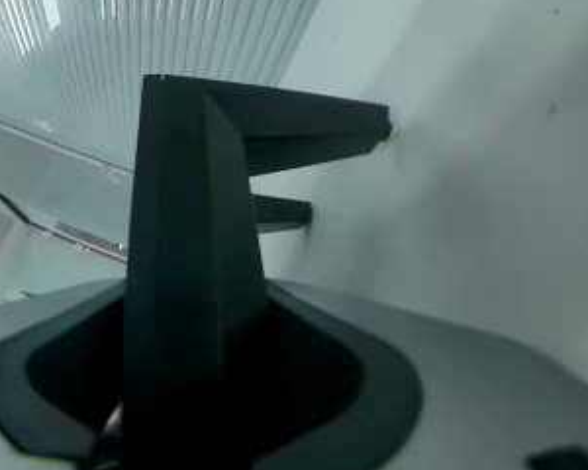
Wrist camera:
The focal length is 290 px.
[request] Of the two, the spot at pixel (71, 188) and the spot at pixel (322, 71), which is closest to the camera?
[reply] spot at pixel (322, 71)
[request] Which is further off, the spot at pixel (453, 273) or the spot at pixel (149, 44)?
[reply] spot at pixel (149, 44)
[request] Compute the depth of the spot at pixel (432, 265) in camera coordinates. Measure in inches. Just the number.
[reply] 5.9
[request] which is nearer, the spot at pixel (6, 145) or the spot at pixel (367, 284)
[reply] spot at pixel (367, 284)
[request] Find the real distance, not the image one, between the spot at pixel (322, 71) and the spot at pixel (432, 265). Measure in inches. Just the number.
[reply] 9.5
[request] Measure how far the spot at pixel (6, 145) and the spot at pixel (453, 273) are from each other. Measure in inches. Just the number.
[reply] 49.3
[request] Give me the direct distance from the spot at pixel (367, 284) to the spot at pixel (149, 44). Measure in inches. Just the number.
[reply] 19.0
